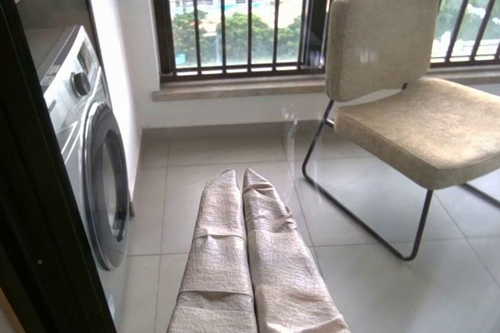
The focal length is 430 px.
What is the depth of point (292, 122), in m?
2.210
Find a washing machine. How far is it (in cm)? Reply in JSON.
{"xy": [68, 66], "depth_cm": 102.3}
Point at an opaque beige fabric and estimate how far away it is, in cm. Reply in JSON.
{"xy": [381, 25], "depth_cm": 158.1}
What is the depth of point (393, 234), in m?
1.674
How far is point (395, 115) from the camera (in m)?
1.601
